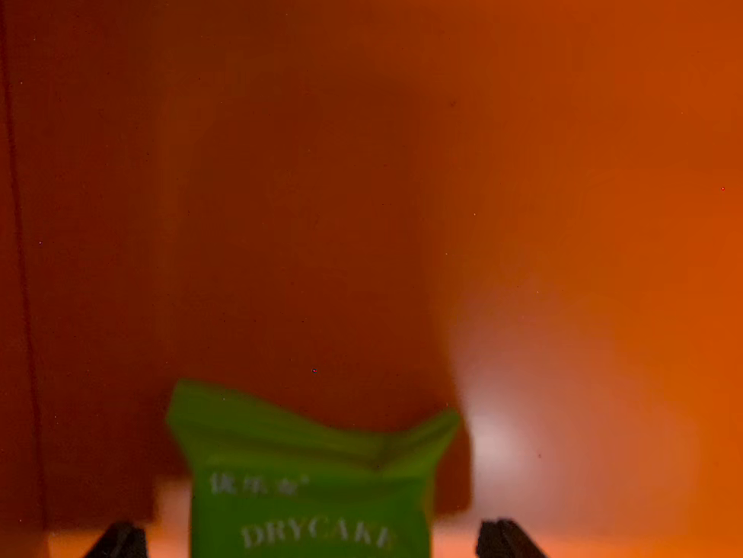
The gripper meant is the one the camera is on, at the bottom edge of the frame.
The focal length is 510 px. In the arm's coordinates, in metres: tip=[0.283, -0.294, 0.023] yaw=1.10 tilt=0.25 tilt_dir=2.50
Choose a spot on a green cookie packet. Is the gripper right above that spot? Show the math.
Green cookie packet: at (310, 500)
Going straight down, the gripper lands at: (315, 542)
Offset right in the image ≈ -0.001 m
Offset up in the image ≈ 0.014 m
Image right, in the arm's axes = (cos(yaw), sin(yaw)) = (cos(1.10), sin(1.10)) = (0.454, 0.891)
Image up, in the arm's axes = (-sin(yaw), cos(yaw)) = (-0.891, 0.454)
Move = offset right · image right + offset up · image up = -0.001 · (0.454, 0.891) + 0.014 · (-0.891, 0.454) = (-0.013, 0.005) m
Goal = tip + move = (0.283, -0.294) + (-0.013, 0.005) = (0.270, -0.289) m
Distance to move = √((-0.013)² + 0.005²) = 0.014 m
Lined up (within 0.02 m)? 0.014 < 0.02, so yes
